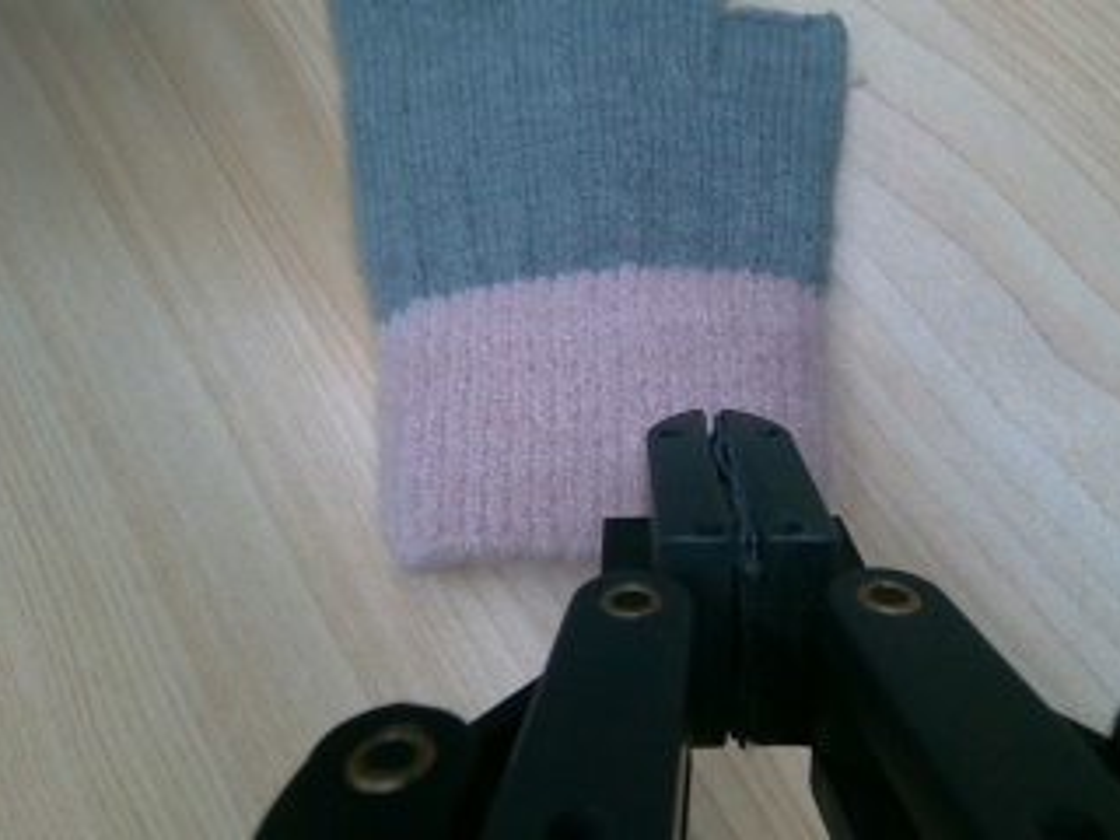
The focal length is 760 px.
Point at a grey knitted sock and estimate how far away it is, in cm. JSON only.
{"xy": [593, 138], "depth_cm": 15.6}
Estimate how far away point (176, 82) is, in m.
0.18
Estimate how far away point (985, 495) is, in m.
0.14
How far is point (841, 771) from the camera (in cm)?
6.8
